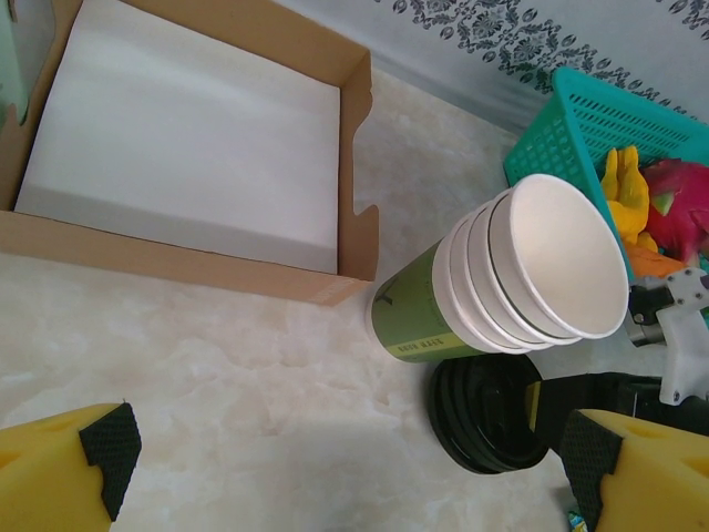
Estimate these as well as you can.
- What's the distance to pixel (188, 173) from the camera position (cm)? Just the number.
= 29.4
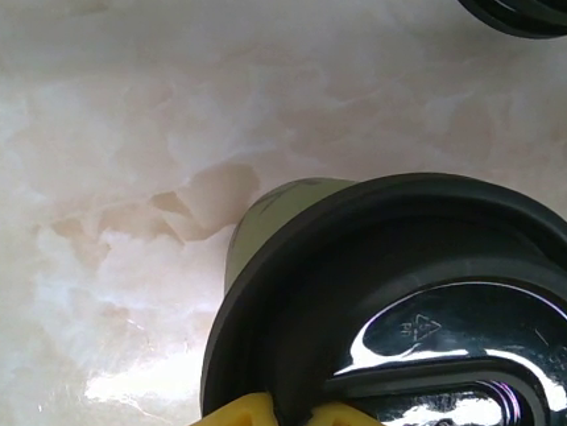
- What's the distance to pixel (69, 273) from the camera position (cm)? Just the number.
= 19.0
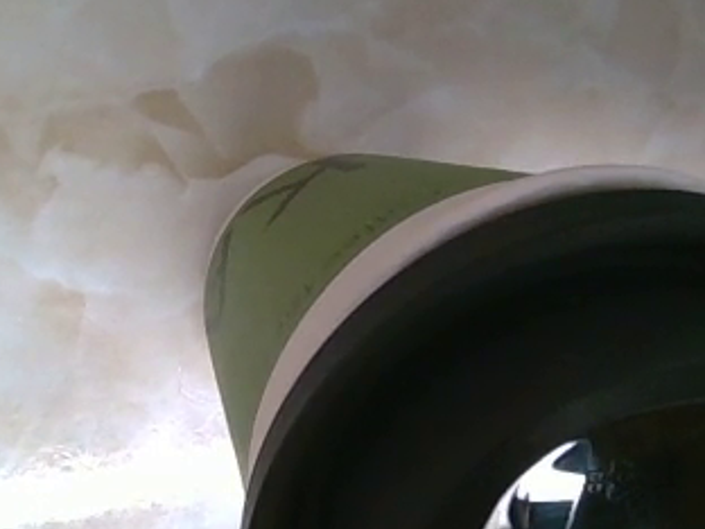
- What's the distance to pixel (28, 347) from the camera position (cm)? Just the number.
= 19.6
